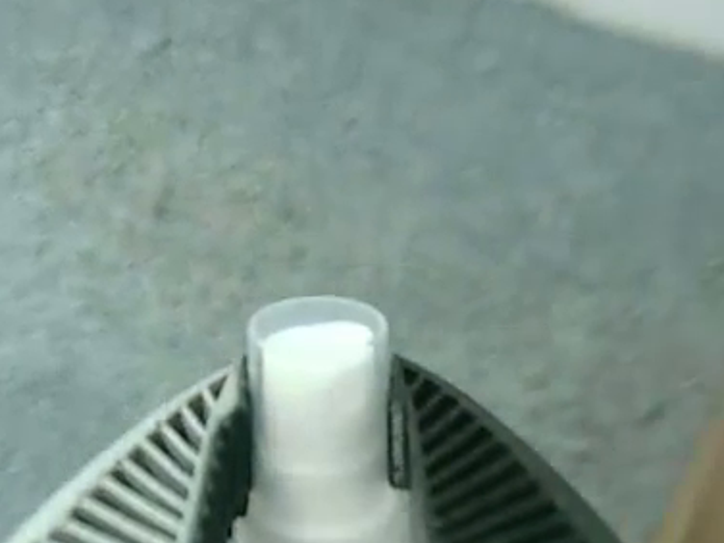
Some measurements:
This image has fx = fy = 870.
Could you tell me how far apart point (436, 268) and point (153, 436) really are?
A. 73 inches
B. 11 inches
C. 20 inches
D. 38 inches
B
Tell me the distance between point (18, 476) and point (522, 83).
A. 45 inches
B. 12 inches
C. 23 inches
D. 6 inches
B
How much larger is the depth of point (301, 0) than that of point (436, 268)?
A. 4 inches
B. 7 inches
A
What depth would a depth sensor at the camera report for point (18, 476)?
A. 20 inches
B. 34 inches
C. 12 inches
C
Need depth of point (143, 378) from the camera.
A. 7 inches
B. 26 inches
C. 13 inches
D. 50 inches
C
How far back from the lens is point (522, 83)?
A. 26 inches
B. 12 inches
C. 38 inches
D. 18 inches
D
